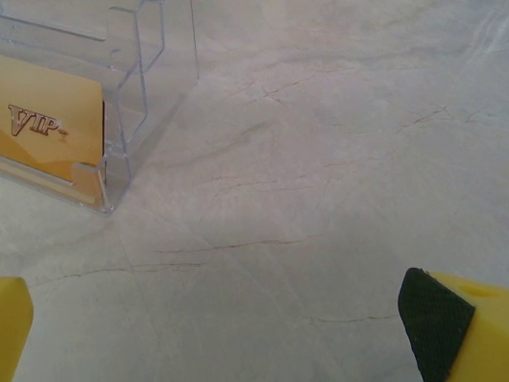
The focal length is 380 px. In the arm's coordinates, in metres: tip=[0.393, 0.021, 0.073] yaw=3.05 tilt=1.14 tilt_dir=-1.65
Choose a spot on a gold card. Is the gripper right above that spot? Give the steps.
Gold card: pixel (35, 115)
Going straight down, the gripper lands at: (223, 350)
Error right in the picture ≈ -0.079 m
Error up in the picture ≈ 0.085 m
Picture right, in the arm's axes = (cos(yaw), sin(yaw)) = (cos(3.05), sin(3.05)) = (-0.996, 0.091)
Picture up, in the arm's axes = (-sin(yaw), cos(yaw)) = (-0.091, -0.996)
Move = error right × picture right + error up × picture up = -0.079 × (-0.996, 0.091) + 0.085 × (-0.091, -0.996) = (0.071, -0.092) m
Target = tip + move = (0.393, 0.021) + (0.071, -0.092) = (0.464, -0.071) m
Distance to move = √(0.071² + (-0.092)²) = 0.116 m
Lined up (within 0.02 m)? 0.116 ≥ 0.02, so no
